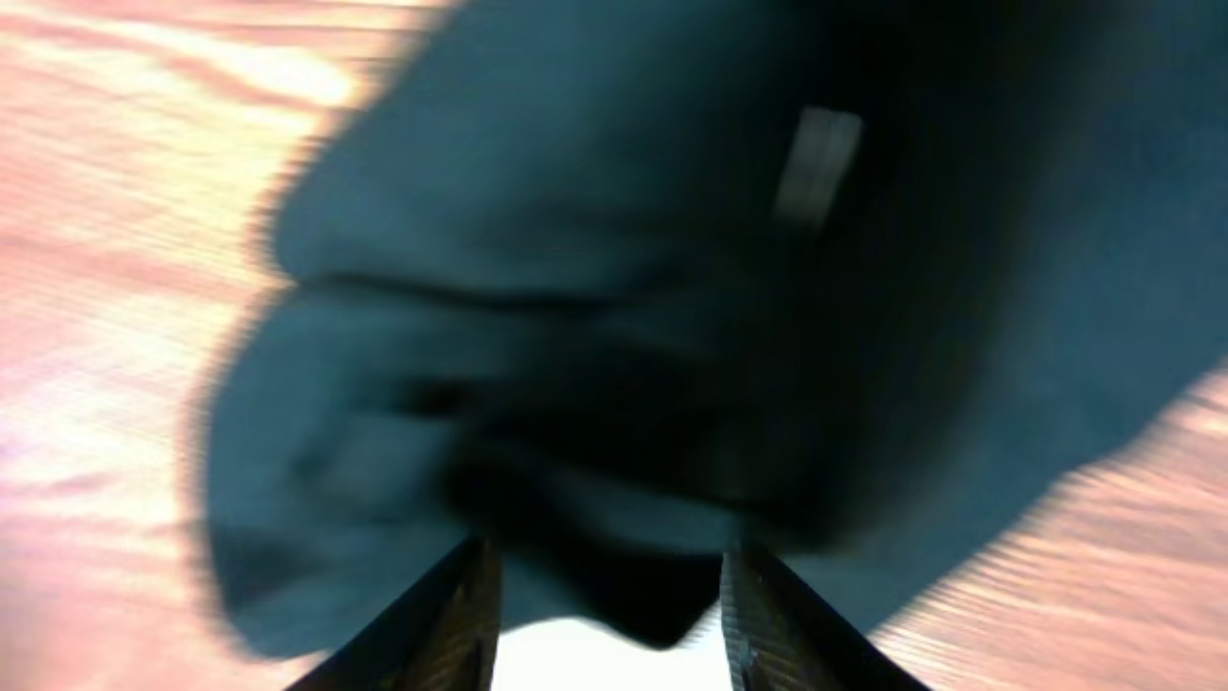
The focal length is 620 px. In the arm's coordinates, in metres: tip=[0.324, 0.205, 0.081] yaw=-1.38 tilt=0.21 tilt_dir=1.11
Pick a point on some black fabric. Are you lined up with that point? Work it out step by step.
Black fabric: at (923, 357)
Spot straight below the gripper: (663, 374)
Gap right in the image ≈ 0.068 m
Gap up in the image ≈ 0.009 m
Image right, in the arm's axes = (cos(yaw), sin(yaw)) = (cos(-1.38), sin(-1.38)) = (0.190, -0.982)
Image up, in the arm's axes = (-sin(yaw), cos(yaw)) = (0.982, 0.190)
Move = gap right · image right + gap up · image up = 0.068 · (0.190, -0.982) + 0.009 · (0.982, 0.190) = (0.022, -0.065) m
Target = tip + move = (0.324, 0.205) + (0.022, -0.065) = (0.346, 0.140) m
Distance to move = √(0.022² + (-0.065)²) = 0.069 m
Lined up (within 0.02 m)? 0.069 ≥ 0.02, so no
